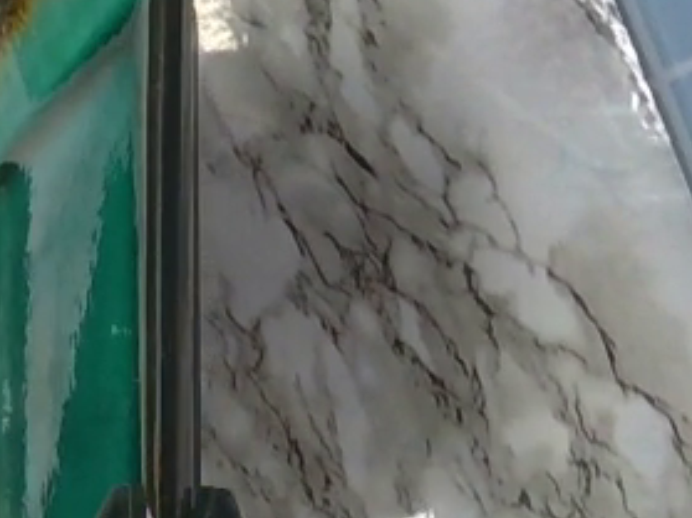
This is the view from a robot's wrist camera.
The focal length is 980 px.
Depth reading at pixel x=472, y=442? 275 mm.
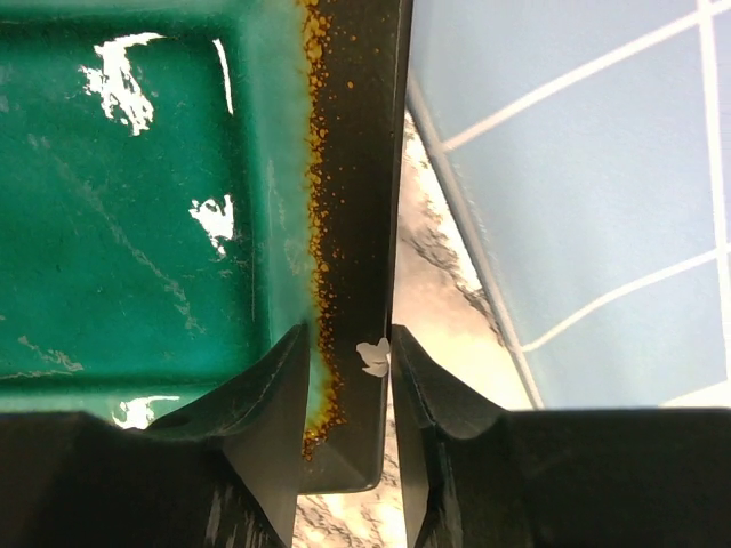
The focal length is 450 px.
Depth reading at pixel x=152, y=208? 135 mm.
